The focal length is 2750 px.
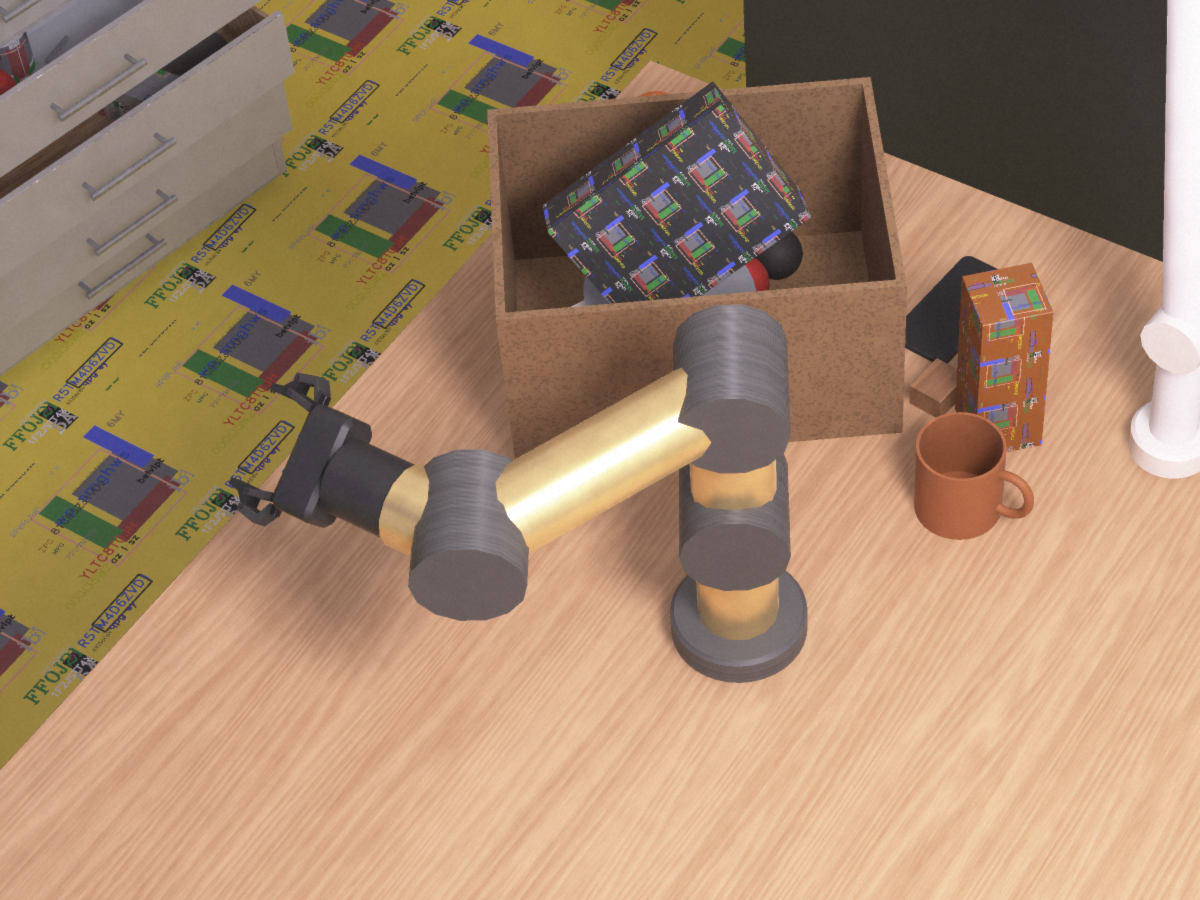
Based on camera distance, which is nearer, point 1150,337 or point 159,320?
point 1150,337

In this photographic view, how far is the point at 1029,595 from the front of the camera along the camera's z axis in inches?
106.04

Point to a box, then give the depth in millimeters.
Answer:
(1005,352), 2691 millimeters

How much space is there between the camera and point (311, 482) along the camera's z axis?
241.6 centimetres

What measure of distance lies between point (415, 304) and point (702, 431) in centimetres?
193.3

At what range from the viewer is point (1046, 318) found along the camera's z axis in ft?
8.746

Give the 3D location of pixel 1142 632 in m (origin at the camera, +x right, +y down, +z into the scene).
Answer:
(0.523, 0.176, 2.656)

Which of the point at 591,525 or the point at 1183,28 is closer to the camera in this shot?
the point at 1183,28

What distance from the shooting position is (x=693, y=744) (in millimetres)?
2607

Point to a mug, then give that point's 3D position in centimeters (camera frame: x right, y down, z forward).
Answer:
(963, 477), at (36.8, 2.8, 278.9)

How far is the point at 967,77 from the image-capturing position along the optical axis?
3.276 m

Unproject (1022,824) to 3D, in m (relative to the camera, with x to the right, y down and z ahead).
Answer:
(0.388, 0.344, 2.527)

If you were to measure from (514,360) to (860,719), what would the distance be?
0.490 m

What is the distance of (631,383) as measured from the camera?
2756 mm

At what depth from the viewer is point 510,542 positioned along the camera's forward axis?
91.72 inches

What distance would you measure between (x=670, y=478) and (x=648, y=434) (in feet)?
1.493

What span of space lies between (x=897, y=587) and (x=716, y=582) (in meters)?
0.250

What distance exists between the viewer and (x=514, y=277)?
9.769 ft

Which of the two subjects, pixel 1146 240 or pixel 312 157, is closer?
pixel 1146 240
